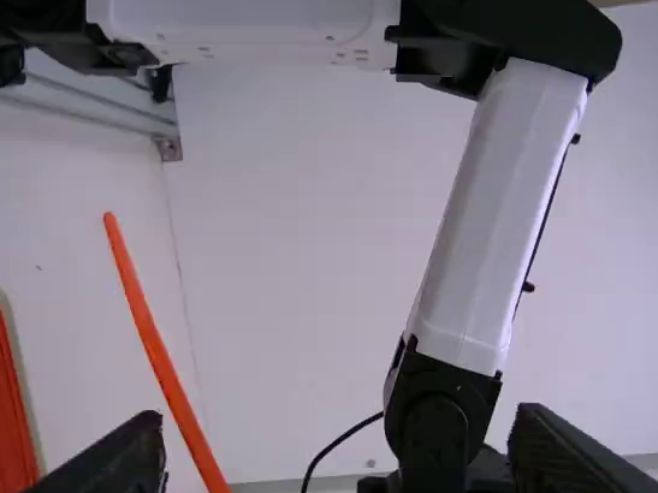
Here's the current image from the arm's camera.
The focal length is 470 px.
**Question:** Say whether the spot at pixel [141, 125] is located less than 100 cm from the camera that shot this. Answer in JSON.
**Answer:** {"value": true}

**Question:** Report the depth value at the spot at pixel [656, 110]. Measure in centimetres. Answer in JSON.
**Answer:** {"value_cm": 74.7}

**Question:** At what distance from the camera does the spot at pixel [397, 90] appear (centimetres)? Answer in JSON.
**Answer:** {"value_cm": 77.5}

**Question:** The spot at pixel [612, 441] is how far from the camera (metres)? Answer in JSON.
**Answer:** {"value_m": 0.819}

